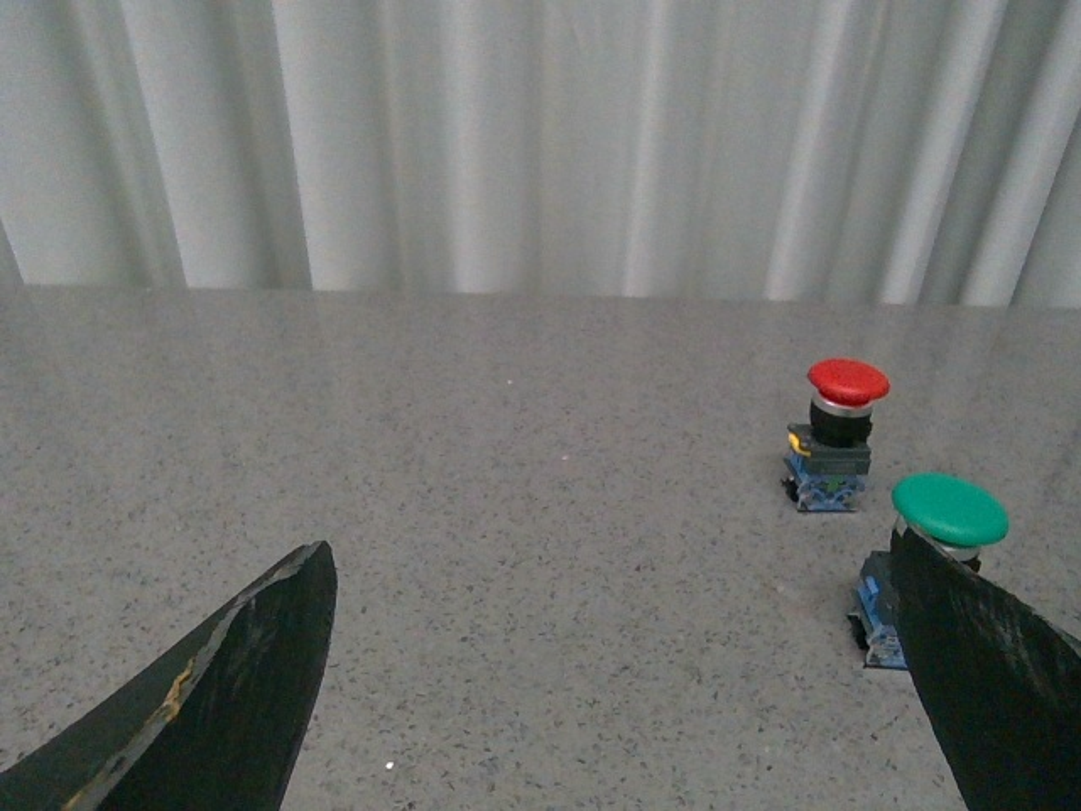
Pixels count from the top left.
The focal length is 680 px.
the red-capped button at pixel (847, 381) aperture needed	3.7 cm
nearest pick (the red-capped button at pixel (847, 381), the green-capped button at pixel (943, 506))	the green-capped button
